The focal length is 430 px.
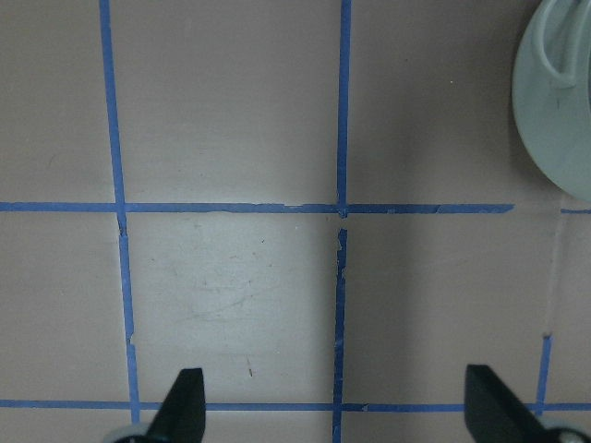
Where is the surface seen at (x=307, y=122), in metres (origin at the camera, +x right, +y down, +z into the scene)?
(0.005, -0.099, 0.434)

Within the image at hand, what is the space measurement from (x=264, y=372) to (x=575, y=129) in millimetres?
386

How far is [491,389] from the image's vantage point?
0.127m

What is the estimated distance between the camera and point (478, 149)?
0.439 metres

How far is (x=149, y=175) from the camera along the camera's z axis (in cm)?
44.5

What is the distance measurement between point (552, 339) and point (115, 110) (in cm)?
52.7

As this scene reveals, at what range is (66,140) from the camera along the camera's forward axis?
1.436 ft

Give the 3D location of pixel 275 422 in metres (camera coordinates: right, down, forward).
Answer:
(-0.032, 0.234, 0.500)

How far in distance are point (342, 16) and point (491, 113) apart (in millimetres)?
177

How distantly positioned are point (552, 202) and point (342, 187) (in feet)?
0.723

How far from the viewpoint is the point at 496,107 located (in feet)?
1.412

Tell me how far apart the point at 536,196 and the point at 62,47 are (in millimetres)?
498

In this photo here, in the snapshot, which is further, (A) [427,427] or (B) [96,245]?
(A) [427,427]

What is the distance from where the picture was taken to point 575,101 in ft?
1.070

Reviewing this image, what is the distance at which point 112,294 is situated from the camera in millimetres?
471

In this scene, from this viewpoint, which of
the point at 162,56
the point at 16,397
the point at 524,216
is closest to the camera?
the point at 162,56

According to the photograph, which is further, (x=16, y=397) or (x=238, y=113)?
(x=16, y=397)

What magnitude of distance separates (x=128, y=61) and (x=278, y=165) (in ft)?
0.580

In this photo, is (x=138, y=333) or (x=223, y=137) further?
(x=138, y=333)

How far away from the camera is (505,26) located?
41.4 centimetres

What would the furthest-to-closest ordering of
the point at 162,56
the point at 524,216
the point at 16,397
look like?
the point at 16,397, the point at 524,216, the point at 162,56

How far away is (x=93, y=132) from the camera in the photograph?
436 millimetres

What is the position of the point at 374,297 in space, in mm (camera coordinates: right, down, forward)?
(78, 84, 471)
